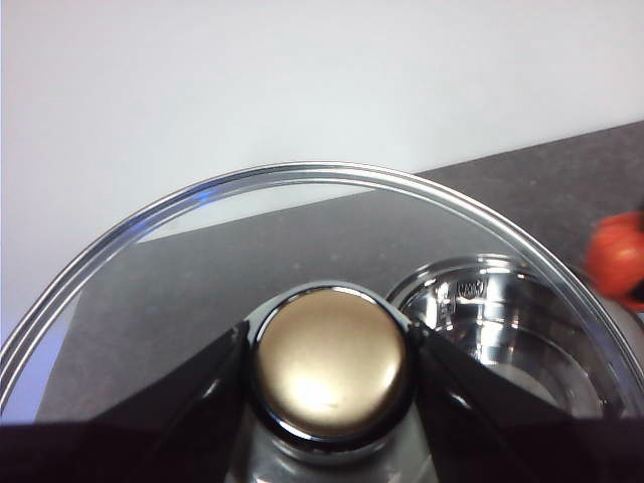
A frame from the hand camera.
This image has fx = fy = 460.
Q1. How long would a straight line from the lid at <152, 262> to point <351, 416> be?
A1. about 79.6 cm

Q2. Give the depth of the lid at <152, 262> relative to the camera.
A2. about 82.7 cm

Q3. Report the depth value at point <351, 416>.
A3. about 9.9 cm

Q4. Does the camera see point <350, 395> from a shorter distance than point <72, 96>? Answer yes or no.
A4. yes

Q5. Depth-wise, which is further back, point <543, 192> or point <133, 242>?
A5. point <543, 192>

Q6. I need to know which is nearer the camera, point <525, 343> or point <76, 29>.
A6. point <525, 343>

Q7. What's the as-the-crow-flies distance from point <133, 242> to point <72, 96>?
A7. about 63.9 cm

